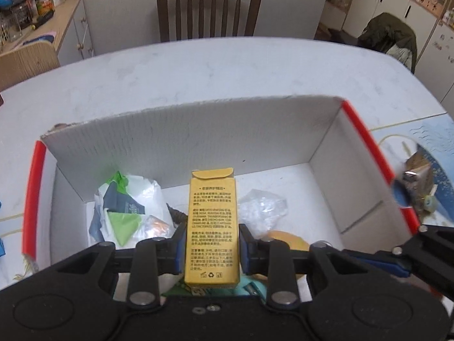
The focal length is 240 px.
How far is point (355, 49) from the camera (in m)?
0.525
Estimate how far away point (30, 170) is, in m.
0.132
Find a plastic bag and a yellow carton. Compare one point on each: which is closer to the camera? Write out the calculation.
Plastic bag: pixel (259, 209), depth: about 20.9 cm
Yellow carton: pixel (213, 235), depth: about 13.5 cm
Comparison: 13.5 < 20.9
Closer to the camera: yellow carton
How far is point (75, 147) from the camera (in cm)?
16.8
